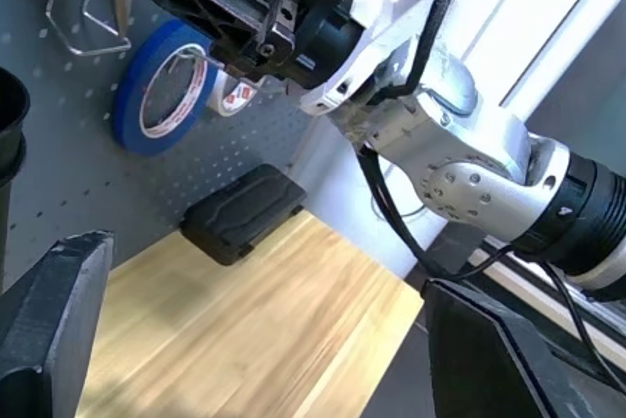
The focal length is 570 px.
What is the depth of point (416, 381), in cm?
144.1
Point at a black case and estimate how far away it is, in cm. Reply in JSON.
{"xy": [226, 224], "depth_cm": 66.9}
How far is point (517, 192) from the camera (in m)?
0.34
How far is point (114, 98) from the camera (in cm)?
40.0
